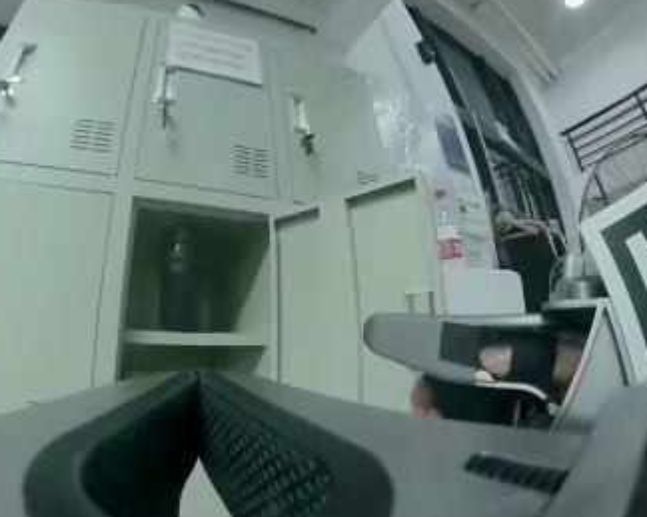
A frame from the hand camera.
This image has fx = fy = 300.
In this photo, does pixel (x=346, y=410) lie less than 5.5 centimetres from the point the shot was taken from? -> No
Distance of pixel (x=168, y=196) from the lens (cm)? -> About 39.1 centimetres from the camera.
If I'm looking through this camera, how far away is pixel (x=52, y=448) (cm)? -> Around 4.2 centimetres.
Give me the range from the camera to pixel (x=392, y=98). Answer in cm. -> Maybe 80.2 centimetres.
Which one's further back, pixel (x=208, y=18) or pixel (x=248, y=186)? -> Looks like pixel (x=208, y=18).
Depth reading at pixel (x=114, y=472) (cm)? -> I'd say 5.4 centimetres.
